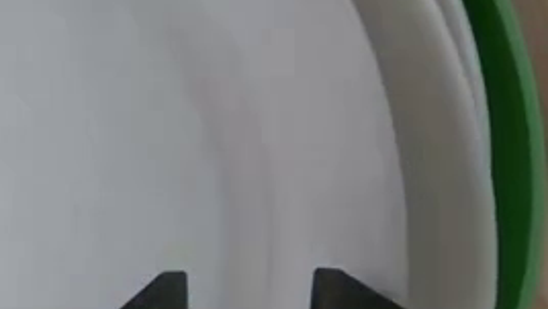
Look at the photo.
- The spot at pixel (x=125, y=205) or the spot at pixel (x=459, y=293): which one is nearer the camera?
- In the depth comparison of the spot at pixel (x=125, y=205) and the spot at pixel (x=459, y=293), the closer one is the spot at pixel (x=459, y=293).
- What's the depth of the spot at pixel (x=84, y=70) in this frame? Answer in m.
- The spot at pixel (x=84, y=70) is at a depth of 0.145 metres.
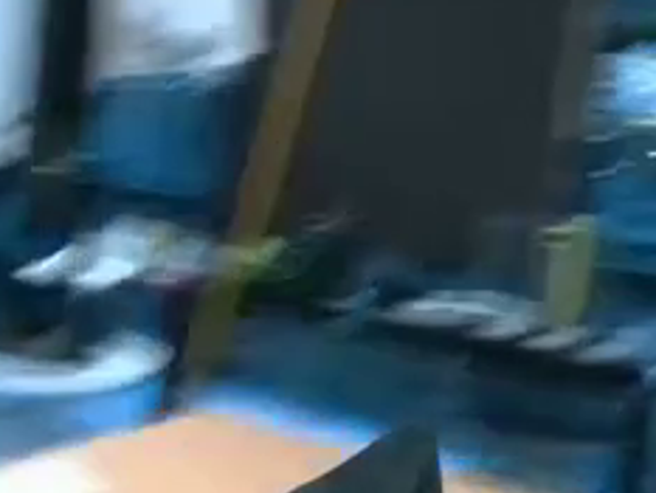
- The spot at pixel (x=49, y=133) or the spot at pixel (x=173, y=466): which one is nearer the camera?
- In the depth comparison of the spot at pixel (x=49, y=133) and the spot at pixel (x=173, y=466), the closer one is the spot at pixel (x=173, y=466).
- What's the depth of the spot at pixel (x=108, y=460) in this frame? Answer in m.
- The spot at pixel (x=108, y=460) is at a depth of 1.057 metres.
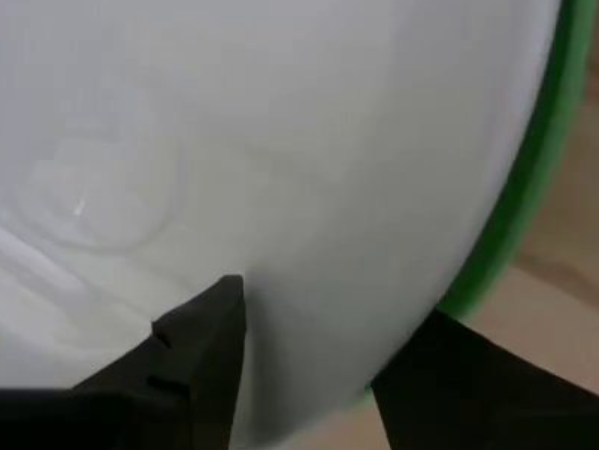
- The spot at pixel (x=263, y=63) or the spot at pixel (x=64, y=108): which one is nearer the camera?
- In the depth comparison of the spot at pixel (x=263, y=63) and the spot at pixel (x=64, y=108), the closer one is the spot at pixel (x=263, y=63).
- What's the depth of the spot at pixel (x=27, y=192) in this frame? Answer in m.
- The spot at pixel (x=27, y=192) is at a depth of 0.147 metres.
